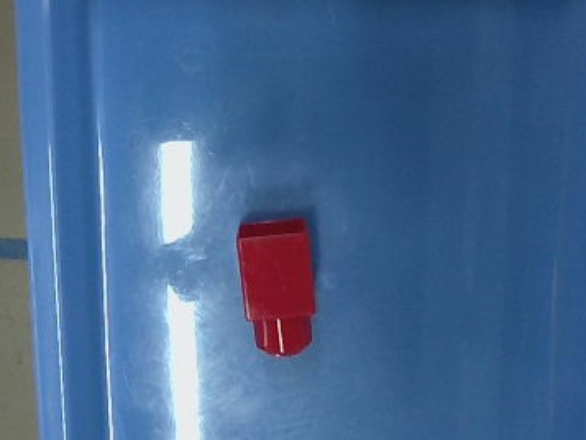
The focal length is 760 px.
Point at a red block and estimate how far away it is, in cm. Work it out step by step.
Pixel: (276, 286)
Edges: (272, 221), (285, 355)
Apparent span = √((285 - 272)² + (355 - 221)²) = 135 px
Real span ≈ 5.8 cm
Depth = focal length · real span / apparent span = 760 · 5.8 / 135 = 32.7 cm
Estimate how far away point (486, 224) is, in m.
0.333
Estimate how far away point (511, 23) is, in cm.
31.6
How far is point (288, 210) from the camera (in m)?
0.329
